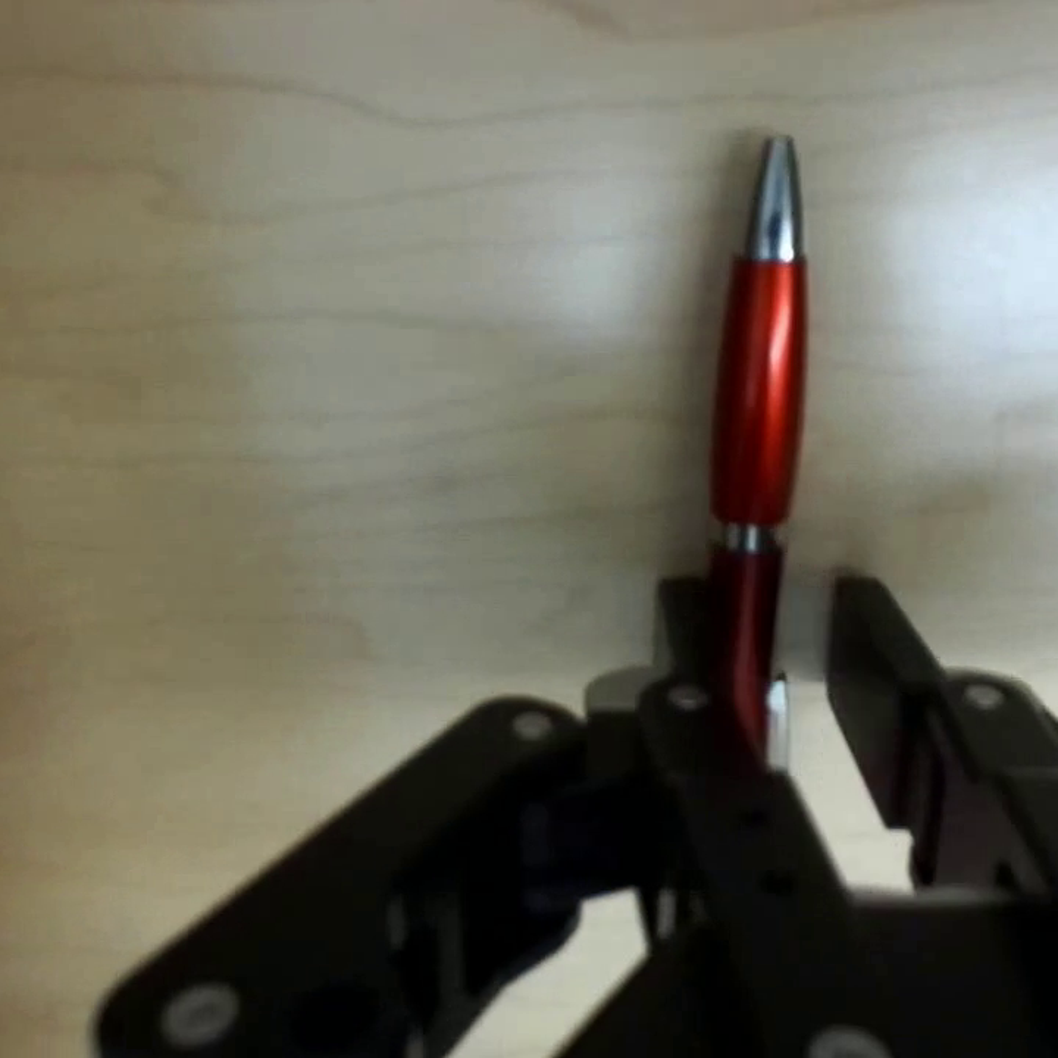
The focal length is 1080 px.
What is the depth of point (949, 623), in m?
0.175
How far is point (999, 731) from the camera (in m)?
0.123
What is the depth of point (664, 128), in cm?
15.0
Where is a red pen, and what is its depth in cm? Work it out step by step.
Pixel: (763, 340)
Endpoints: (713, 441), (798, 449)
Size in pixels = sqrt((798 - 713)^2 + (449 - 441)^2) = 85 px
Real size: about 1.2 cm
Depth = focal length * real size / size in pixels = 1080 * 1.2 / 85 = 15.2 cm
